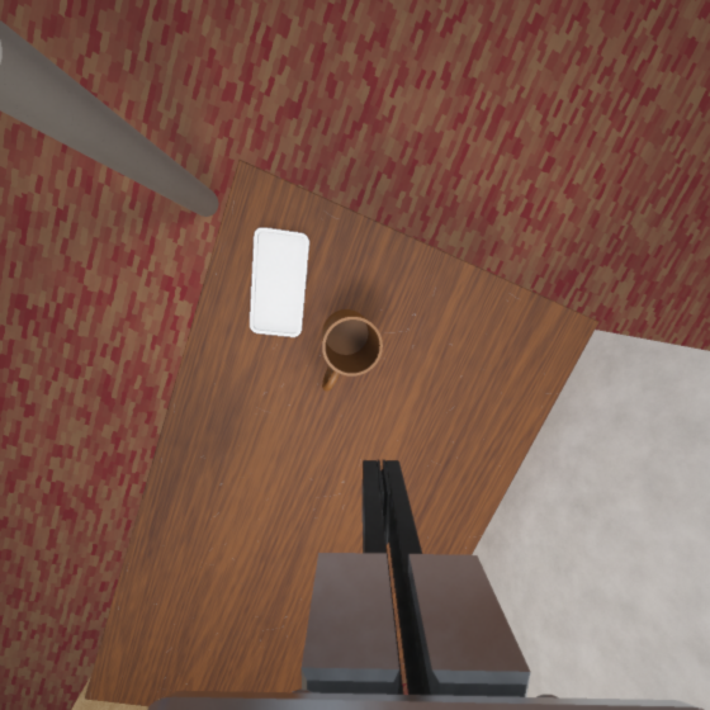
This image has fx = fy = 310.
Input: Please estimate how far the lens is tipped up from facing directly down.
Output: 15 deg.
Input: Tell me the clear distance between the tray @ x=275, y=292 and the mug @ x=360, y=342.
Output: 3.1 cm.
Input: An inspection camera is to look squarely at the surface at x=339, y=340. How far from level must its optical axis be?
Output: 90 deg.
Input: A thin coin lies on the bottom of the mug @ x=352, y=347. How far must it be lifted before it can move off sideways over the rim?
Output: 9.4 cm.
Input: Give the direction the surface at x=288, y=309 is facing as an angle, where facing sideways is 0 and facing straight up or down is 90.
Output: 90 deg.
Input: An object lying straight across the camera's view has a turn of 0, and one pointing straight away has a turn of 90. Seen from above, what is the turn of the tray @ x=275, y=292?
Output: 83 deg.
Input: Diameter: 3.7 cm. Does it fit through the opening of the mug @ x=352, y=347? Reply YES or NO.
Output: YES.
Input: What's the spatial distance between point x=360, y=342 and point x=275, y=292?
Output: 14.3 cm.
